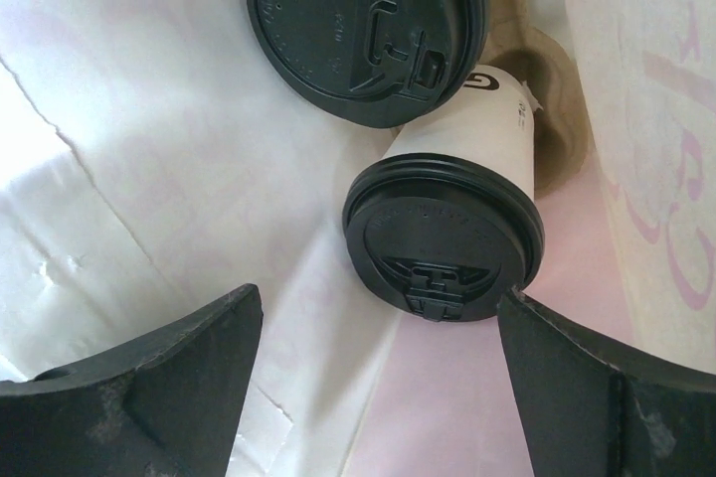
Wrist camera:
(1) How far is the black lid at pixel (455, 199) laterally from where the fingertips are?
Solution: right by 3.0 cm
(2) How far is the black lid at pixel (455, 199) from where the picture was taken?
Solution: ~17.1 cm
